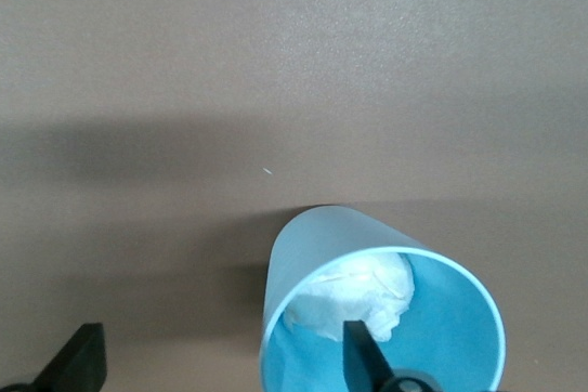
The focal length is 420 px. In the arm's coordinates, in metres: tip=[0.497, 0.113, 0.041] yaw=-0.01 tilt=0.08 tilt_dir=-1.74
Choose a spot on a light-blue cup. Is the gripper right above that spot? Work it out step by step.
Light-blue cup: pixel (448, 337)
Going straight down, the gripper lands at: (230, 281)
Gap right in the picture ≈ 0.081 m
Gap up in the picture ≈ 0.003 m
Picture right, in the arm's axes = (cos(yaw), sin(yaw)) = (cos(-0.01), sin(-0.01)) = (1.000, -0.010)
Picture up, in the arm's axes = (-sin(yaw), cos(yaw)) = (0.010, 1.000)
Move = gap right · picture right + gap up · picture up = 0.081 · (1.000, -0.010) + 0.003 · (0.010, 1.000) = (0.081, 0.002) m
Goal = tip + move = (0.497, 0.113) + (0.081, 0.002) = (0.578, 0.115) m
Distance to move = √(0.081² + 0.002²) = 0.081 m
Lined up (within 0.02 m)? 0.081 ≥ 0.02, so no
